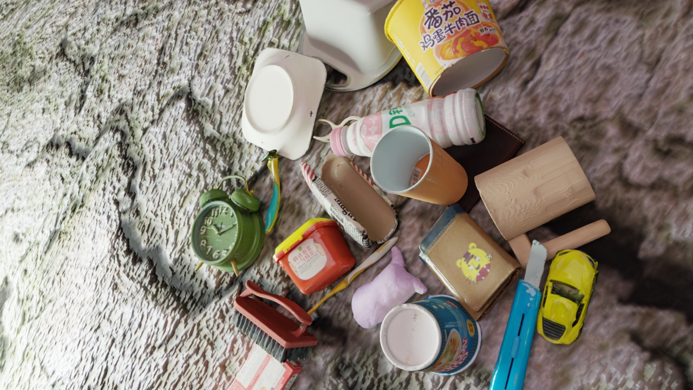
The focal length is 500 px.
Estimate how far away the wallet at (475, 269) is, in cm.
59.0
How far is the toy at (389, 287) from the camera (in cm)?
64.9
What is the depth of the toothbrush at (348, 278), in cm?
68.9
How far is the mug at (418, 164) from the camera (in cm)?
59.0
